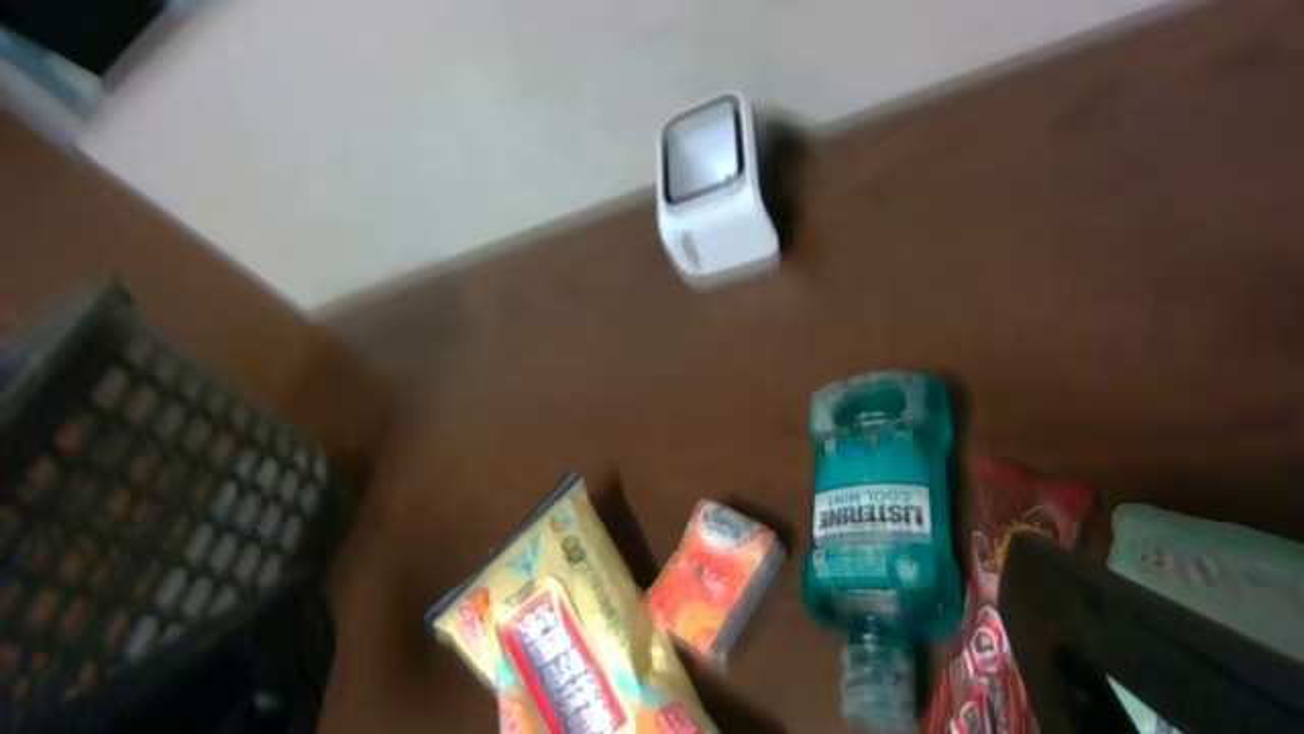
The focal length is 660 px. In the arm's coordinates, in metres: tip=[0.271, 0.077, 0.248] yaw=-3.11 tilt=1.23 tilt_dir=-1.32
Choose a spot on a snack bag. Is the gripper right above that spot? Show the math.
Snack bag: at (545, 622)
Where the gripper would land: below the image
Gap right in the image ≈ -0.193 m
Gap up in the image ≈ 0.102 m
Image right, in the arm's axes = (cos(yaw), sin(yaw)) = (cos(-3.11), sin(-3.11)) = (-1.000, -0.032)
Image up, in the arm's axes = (-sin(yaw), cos(yaw)) = (0.032, -1.000)
Move = gap right × image right + gap up × image up = -0.193 × (-1.000, -0.032) + 0.102 × (0.032, -1.000) = (0.196, -0.096) m
Target = tip + move = (0.271, 0.077) + (0.196, -0.096) = (0.467, -0.019) m
Length of the move = √(0.196² + (-0.096)²) = 0.218 m
Lined up (within 0.02 m)? 0.218 ≥ 0.02, so no
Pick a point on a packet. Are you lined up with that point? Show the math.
Packet: at (718, 573)
Where the gripper would land: below the image
Gap right in the image ≈ -0.094 m
Gap up in the image ≈ 0.116 m
Image right, in the arm's axes = (cos(yaw), sin(yaw)) = (cos(-3.11), sin(-3.11)) = (-1.000, -0.032)
Image up, in the arm's axes = (-sin(yaw), cos(yaw)) = (0.032, -1.000)
Move = gap right × image right + gap up × image up = -0.094 × (-1.000, -0.032) + 0.116 × (0.032, -1.000) = (0.098, -0.113) m
Target = tip + move = (0.271, 0.077) + (0.098, -0.113) = (0.369, -0.036) m
Length of the move = √(0.098² + (-0.113)²) = 0.150 m
Lined up (within 0.02 m)? 0.150 ≥ 0.02, so no
